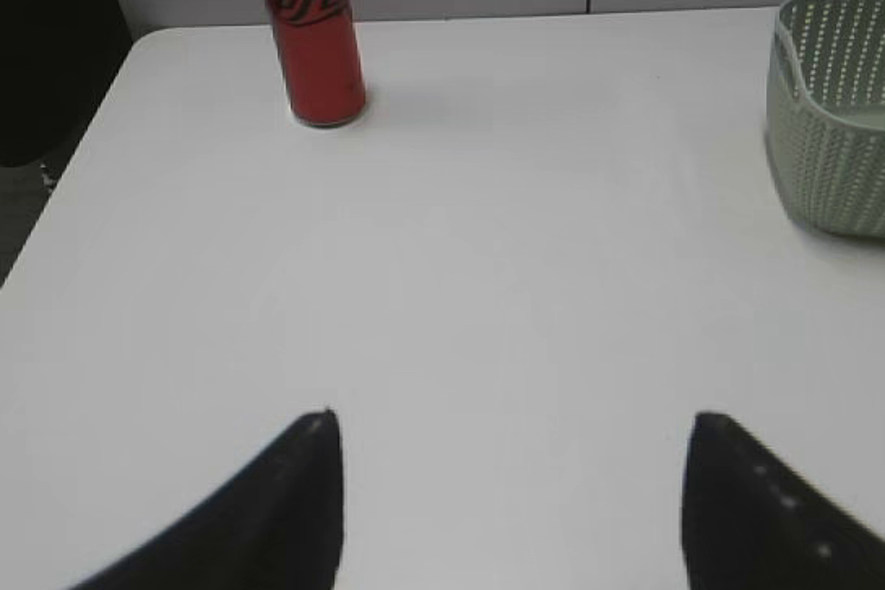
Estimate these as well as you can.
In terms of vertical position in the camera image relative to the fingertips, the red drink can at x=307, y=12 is further up.
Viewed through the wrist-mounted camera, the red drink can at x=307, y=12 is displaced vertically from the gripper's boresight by 3.7 centimetres up.
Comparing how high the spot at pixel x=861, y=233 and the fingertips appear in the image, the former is higher.
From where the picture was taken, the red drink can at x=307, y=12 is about 48.5 centimetres away.
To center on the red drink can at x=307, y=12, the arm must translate left.
